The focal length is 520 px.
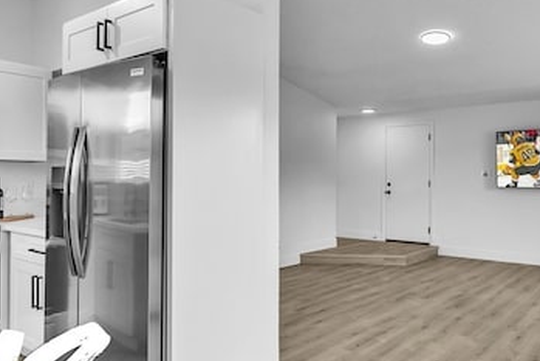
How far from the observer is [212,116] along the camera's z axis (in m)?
2.29

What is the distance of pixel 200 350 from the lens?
7.37 ft

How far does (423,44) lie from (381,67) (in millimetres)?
770

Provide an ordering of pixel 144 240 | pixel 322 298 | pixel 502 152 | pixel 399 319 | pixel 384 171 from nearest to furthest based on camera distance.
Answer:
pixel 144 240 < pixel 399 319 < pixel 322 298 < pixel 502 152 < pixel 384 171

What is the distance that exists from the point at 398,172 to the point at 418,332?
15.0ft

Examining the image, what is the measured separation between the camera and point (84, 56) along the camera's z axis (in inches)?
104

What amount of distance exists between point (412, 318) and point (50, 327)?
9.38 feet

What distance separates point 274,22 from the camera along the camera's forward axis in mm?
2630

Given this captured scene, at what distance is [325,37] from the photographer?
200 inches

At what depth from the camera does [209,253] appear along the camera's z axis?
228 centimetres

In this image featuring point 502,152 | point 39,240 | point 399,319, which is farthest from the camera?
point 502,152

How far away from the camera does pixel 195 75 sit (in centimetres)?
221

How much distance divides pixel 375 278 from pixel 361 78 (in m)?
2.34

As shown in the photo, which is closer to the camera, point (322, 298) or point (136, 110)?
point (136, 110)

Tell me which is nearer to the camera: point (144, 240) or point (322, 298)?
point (144, 240)

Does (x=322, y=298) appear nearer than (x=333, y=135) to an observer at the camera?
Yes

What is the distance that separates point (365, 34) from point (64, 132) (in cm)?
328

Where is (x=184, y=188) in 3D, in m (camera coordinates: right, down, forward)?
(-0.35, 0.03, 2.17)

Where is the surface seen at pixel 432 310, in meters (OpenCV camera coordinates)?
(1.42, 1.13, 4.53)

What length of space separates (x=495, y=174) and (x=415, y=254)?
1601 millimetres

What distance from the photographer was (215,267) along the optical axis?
230cm

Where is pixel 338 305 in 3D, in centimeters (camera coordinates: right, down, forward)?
(62, 113, 470)

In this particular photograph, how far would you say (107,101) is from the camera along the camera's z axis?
7.48 ft
